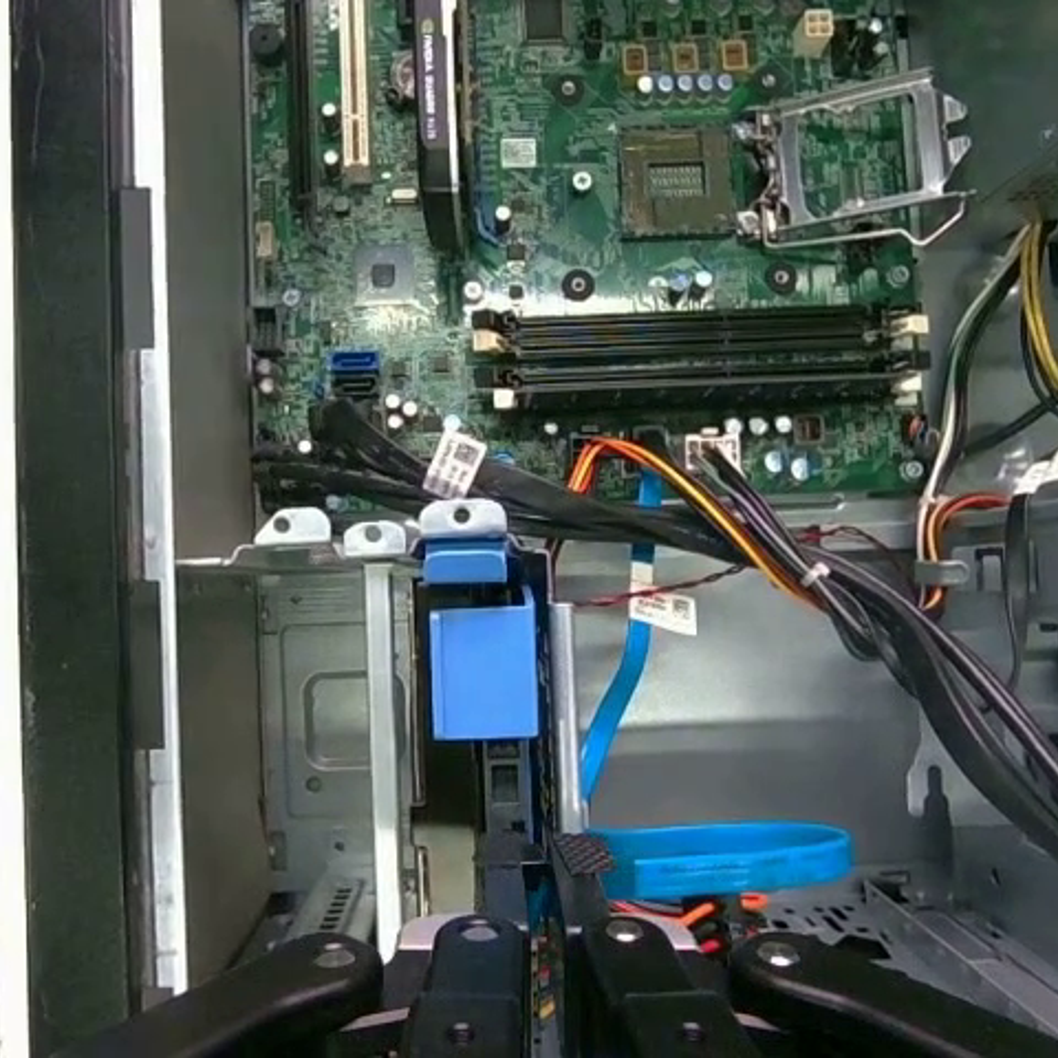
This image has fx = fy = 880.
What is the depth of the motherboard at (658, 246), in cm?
32.3
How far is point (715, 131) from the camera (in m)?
0.323
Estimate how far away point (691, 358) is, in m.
0.312
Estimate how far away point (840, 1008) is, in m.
0.098
